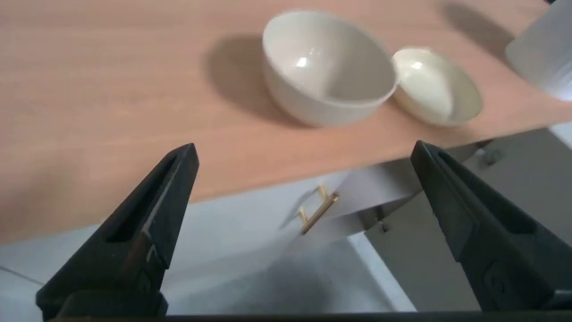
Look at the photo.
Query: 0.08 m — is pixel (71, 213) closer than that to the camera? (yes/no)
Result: No.
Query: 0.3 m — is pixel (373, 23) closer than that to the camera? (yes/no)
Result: No.
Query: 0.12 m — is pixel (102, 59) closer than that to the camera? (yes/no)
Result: No.
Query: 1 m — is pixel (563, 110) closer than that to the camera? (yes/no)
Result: Yes.
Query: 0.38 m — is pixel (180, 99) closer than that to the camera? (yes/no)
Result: Yes.
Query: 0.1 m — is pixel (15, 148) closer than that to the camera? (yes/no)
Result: No.
